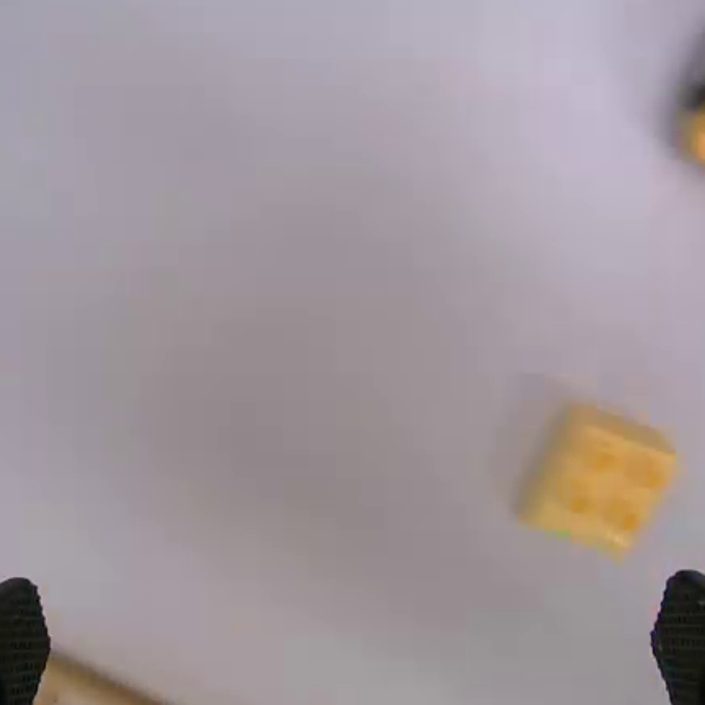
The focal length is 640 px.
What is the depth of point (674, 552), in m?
0.22
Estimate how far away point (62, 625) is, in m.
0.28
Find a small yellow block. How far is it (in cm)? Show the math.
Location: (606, 471)
Opposite edges: (580, 540), (623, 419)
Apparent size = √((623 - 580)² + (540 - 419)²) = 128 px
True size ≈ 4.3 cm
Distance from the camera = focal length × true size / apparent size = 640 × 4.3 / 128 = 21.5 cm
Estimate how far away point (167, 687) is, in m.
0.29
